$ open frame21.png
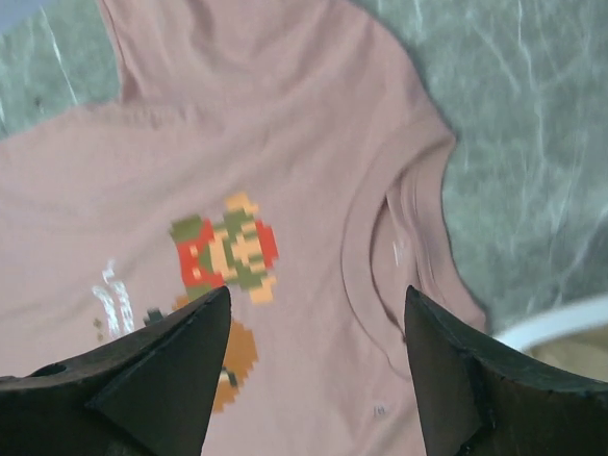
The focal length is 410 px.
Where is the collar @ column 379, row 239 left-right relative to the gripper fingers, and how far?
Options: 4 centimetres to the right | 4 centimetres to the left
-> 4 centimetres to the right
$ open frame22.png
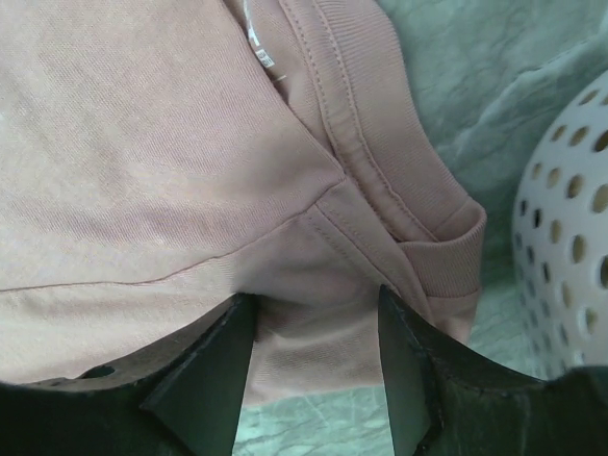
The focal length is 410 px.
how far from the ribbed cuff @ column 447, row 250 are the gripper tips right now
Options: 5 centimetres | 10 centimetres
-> 5 centimetres
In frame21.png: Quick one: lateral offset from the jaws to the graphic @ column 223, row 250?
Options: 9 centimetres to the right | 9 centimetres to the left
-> 9 centimetres to the left
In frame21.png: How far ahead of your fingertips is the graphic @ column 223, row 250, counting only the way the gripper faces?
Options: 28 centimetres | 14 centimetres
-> 14 centimetres
